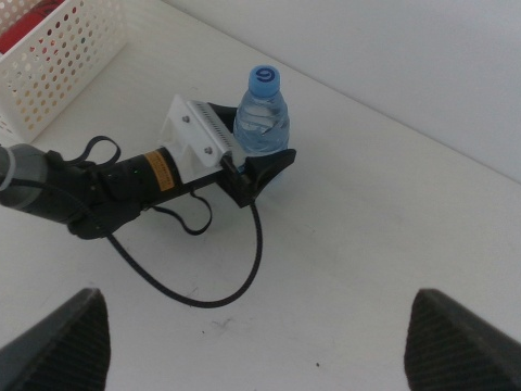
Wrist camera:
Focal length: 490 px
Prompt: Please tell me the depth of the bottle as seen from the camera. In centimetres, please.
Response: ~52.5 cm

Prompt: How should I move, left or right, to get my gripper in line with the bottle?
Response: Right

